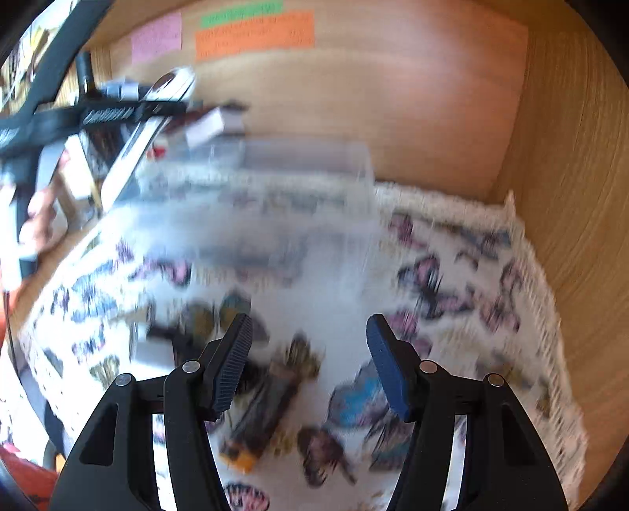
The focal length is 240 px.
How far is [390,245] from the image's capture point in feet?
0.796

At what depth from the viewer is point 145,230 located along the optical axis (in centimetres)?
25.3

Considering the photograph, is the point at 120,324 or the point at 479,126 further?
the point at 479,126

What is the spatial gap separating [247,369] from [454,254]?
0.767 ft

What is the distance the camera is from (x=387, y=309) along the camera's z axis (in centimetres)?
19.1

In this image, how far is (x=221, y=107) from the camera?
28.8cm

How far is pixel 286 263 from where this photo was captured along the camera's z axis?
22.5 cm

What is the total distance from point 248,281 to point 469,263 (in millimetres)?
231

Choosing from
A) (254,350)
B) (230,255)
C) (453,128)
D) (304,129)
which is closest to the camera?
(254,350)

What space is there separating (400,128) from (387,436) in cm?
36.7

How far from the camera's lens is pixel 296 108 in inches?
12.57

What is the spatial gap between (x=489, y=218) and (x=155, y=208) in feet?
1.499

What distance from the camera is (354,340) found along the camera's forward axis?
0.173 m

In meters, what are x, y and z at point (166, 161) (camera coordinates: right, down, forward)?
(-0.222, -0.154, 0.307)

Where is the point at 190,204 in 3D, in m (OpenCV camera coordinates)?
(-0.159, -0.075, 0.292)

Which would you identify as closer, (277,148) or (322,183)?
(277,148)

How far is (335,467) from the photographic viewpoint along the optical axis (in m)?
0.109
